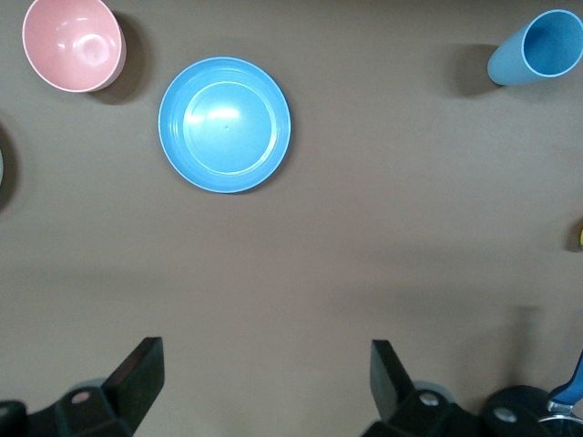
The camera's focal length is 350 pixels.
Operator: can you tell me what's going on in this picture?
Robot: a pink bowl, a blue plate and a blue cup are spread out on a plain greyish surface, with black gripper fingers poking in along the bottom edge.
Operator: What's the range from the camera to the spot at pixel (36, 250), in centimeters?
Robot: Roughly 58.5 cm
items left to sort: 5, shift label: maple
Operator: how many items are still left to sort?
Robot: 5 items
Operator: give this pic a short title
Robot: colorful tableware in front of a gripper
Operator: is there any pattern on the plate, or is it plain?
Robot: it's plain, with just a raised ring around the middle and some shiny glare.
